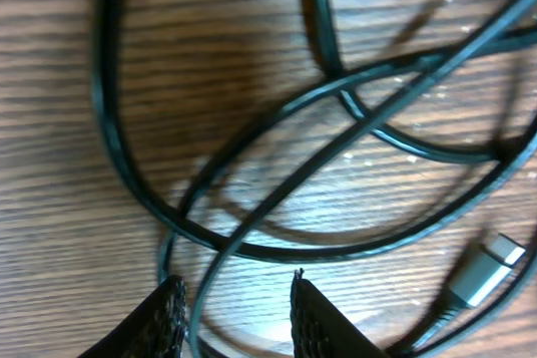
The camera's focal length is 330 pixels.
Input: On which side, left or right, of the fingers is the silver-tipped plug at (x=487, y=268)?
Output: right
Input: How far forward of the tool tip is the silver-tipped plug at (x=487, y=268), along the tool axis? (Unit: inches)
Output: 0.6 inches
